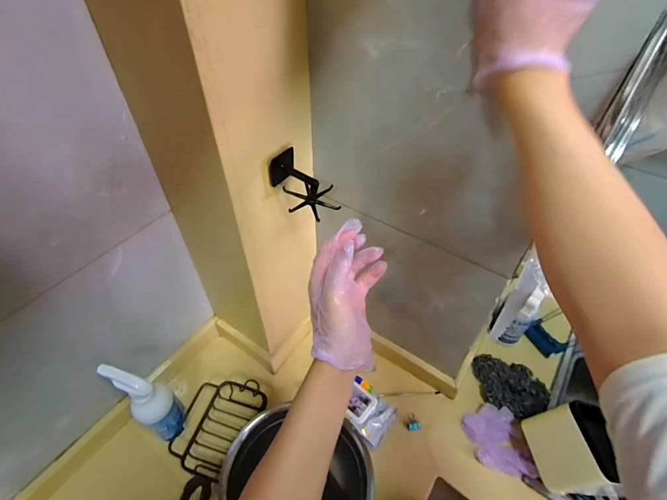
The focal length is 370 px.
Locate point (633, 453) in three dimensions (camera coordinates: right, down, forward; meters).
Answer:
(0.186, 0.126, 0.240)

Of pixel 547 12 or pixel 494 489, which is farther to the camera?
pixel 494 489

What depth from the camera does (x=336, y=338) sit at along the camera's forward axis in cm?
35.2

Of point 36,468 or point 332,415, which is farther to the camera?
point 36,468

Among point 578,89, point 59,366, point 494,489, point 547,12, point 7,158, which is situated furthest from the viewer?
point 494,489

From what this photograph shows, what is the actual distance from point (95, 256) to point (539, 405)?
2.684 ft

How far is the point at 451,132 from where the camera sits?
43.0 cm

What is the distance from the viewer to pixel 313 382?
0.364 m

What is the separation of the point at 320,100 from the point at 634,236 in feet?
1.295

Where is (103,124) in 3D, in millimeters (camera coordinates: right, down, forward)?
(-294, -161, 461)

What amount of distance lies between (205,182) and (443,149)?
0.403 meters

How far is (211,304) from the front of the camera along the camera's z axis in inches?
32.91

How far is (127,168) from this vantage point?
513 millimetres

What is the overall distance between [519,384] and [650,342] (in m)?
0.555

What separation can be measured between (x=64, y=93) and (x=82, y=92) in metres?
0.021

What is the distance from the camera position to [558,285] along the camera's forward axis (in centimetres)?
30.8

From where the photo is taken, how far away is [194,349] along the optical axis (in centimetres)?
81.0

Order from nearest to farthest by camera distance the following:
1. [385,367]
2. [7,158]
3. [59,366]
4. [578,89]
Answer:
[578,89]
[7,158]
[59,366]
[385,367]

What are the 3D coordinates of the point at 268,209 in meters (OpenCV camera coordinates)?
(-0.098, -0.062, 0.553)

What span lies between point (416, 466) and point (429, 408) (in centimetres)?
11.0

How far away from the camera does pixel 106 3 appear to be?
1.344ft

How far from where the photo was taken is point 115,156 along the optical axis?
491 mm

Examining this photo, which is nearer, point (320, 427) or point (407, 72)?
point (320, 427)
